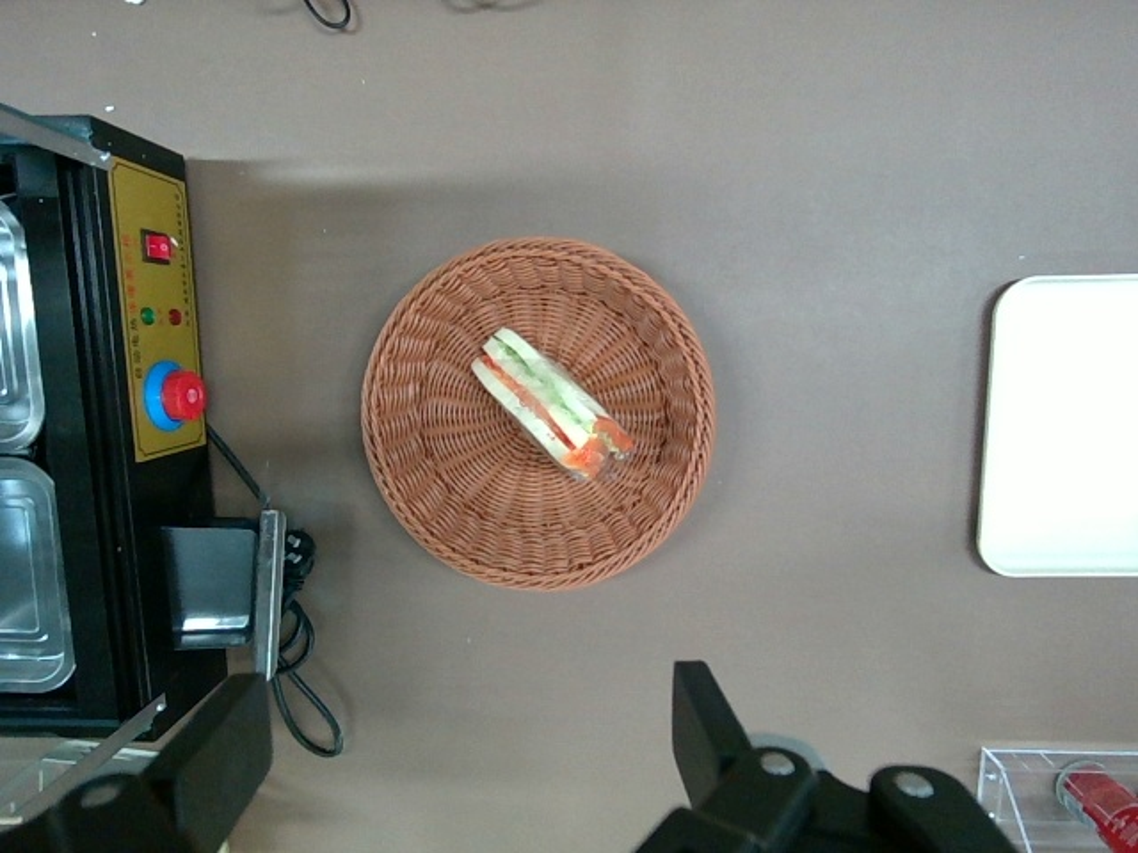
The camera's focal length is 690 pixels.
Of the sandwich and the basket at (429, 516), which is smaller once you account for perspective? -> The sandwich.
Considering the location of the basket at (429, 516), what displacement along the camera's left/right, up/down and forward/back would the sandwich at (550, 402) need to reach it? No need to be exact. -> 11cm to the left / 10cm down / 8cm forward.
